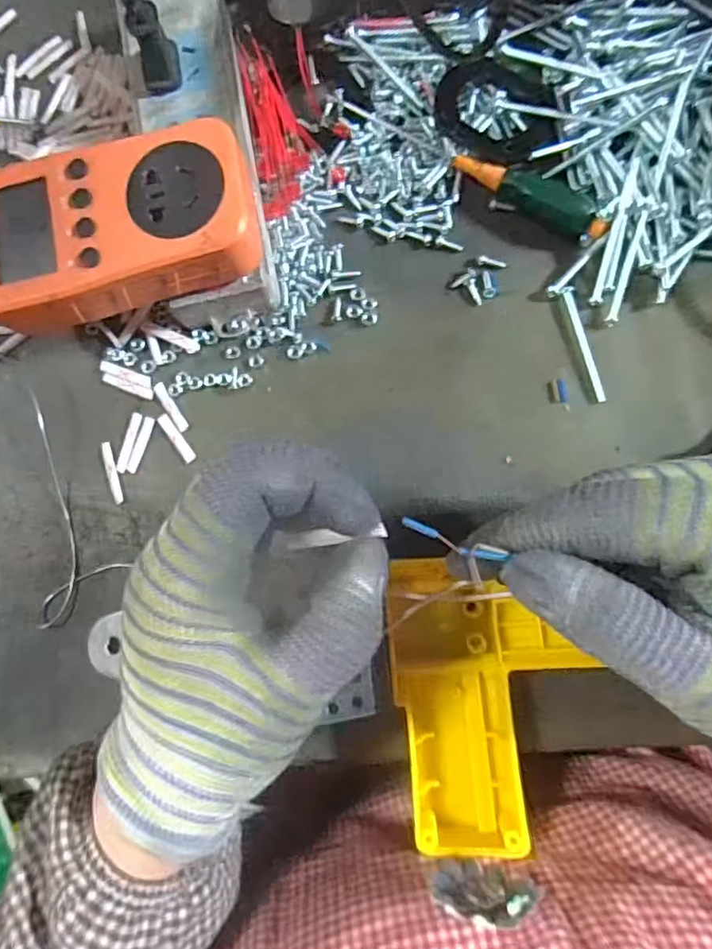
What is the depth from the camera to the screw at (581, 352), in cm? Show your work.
Opposite edges: (564, 291), (600, 404)
True size across the line of sight ≈ 5.5 cm
Size in the image = √((600 − 564)² + (404 − 291)²) = 119 px
Focal length ≈ 570 px
Depth = focal length × true size ÷ size in the image = 570 × 5.5 ÷ 119 = 26.3 cm
